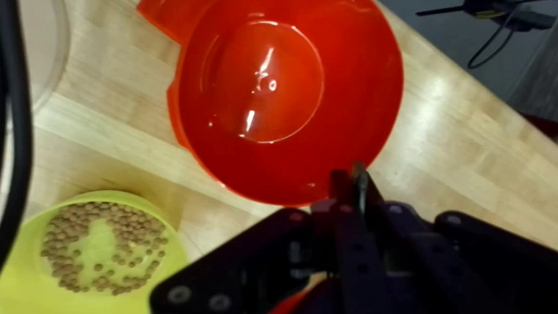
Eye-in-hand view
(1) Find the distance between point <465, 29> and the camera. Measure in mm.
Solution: 1291 millimeters or so.
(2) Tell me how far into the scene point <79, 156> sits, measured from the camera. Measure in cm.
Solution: Estimated at 25.4 centimeters.
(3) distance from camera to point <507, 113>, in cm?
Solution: I'd estimate 35.0 centimeters.
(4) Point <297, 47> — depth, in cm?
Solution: Maybe 27.2 centimeters.
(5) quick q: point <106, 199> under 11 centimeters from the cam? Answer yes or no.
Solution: No.
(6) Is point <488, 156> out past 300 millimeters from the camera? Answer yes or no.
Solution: Yes.
